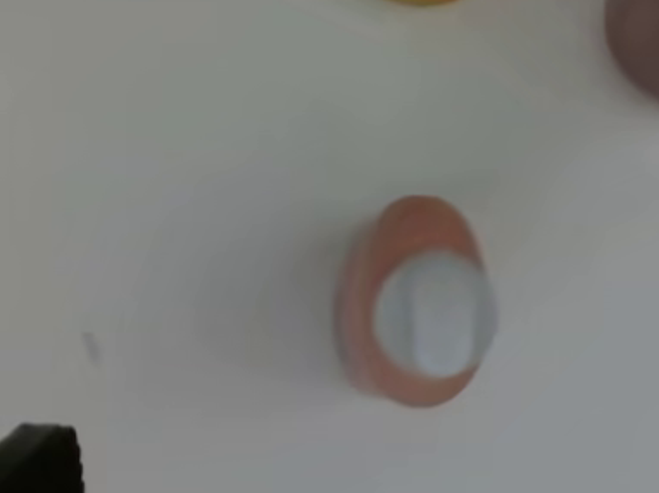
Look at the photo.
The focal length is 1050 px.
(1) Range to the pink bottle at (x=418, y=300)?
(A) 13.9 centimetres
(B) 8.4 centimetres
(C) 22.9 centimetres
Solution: (C) 22.9 centimetres
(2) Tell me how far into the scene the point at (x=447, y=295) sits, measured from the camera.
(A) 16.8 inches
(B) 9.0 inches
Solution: (B) 9.0 inches
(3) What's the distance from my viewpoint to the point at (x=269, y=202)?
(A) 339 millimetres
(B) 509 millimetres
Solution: (A) 339 millimetres
